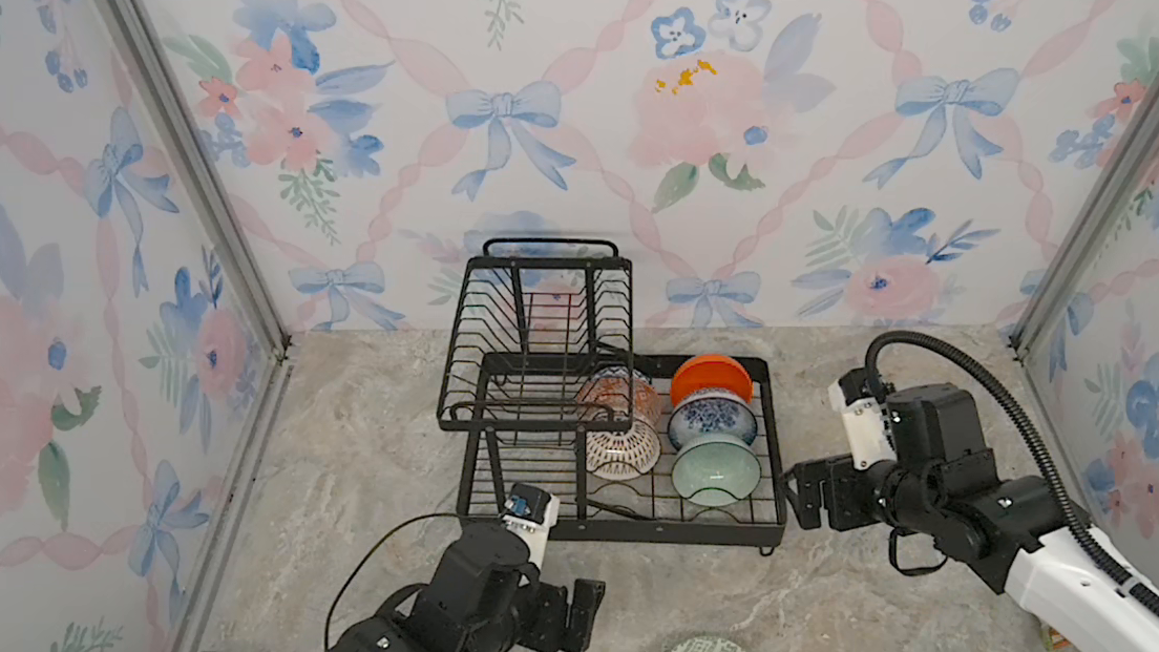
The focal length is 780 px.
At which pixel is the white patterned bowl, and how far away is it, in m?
(629, 454), 1.058 m
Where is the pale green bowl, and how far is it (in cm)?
(717, 470), 100.7 cm
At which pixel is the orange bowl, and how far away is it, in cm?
(704, 373), 107.3 cm
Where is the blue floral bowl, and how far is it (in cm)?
(711, 414), 107.3 cm
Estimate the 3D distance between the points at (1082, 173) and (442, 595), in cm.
99.8
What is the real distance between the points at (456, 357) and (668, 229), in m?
0.400
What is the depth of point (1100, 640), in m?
0.503
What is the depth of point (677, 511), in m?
1.013
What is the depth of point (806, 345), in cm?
122.8
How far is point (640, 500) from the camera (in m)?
1.036
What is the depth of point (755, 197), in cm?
108.1
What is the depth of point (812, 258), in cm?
116.0
